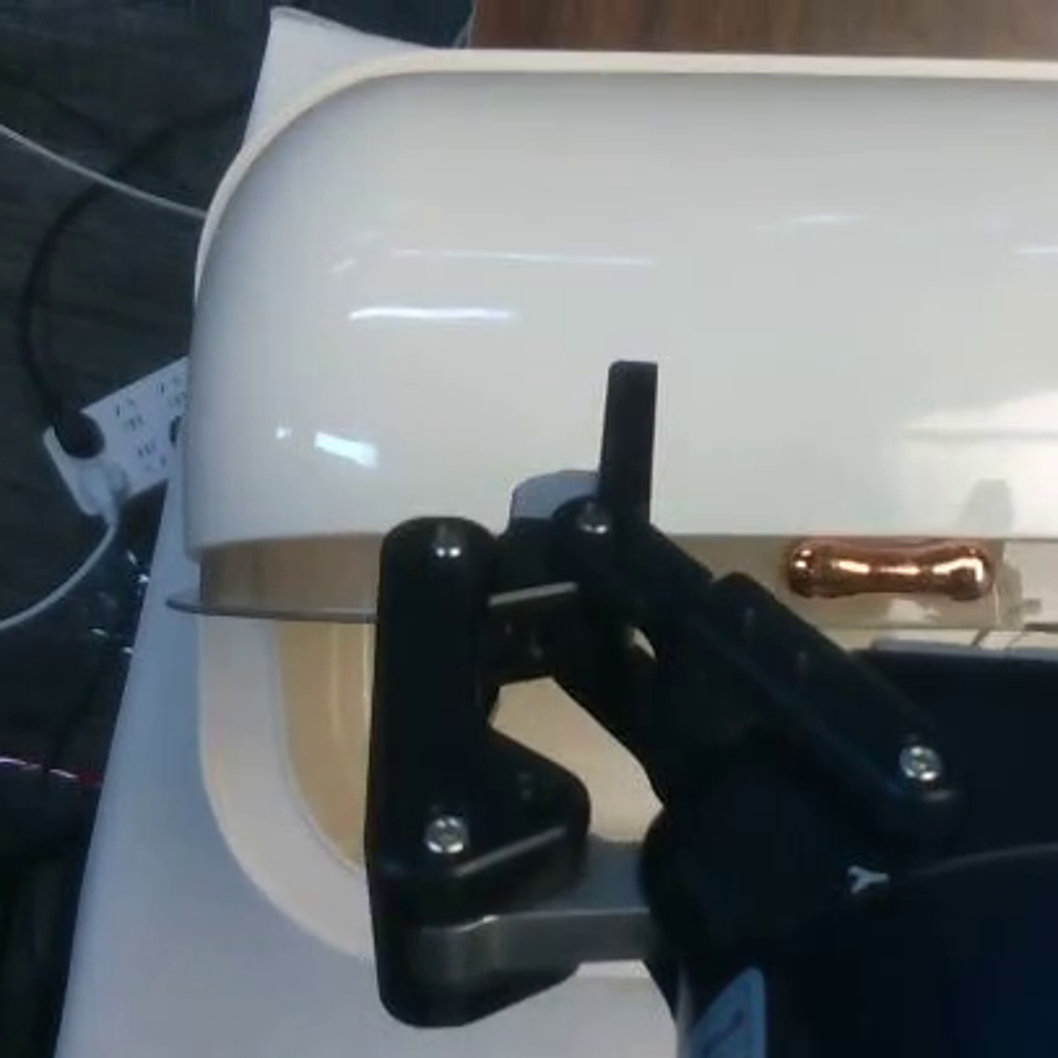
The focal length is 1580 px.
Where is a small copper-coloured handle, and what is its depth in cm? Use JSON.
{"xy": [822, 570], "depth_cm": 32.6}
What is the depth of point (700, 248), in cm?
34.3
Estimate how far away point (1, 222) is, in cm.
138.4
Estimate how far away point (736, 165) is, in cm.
35.2
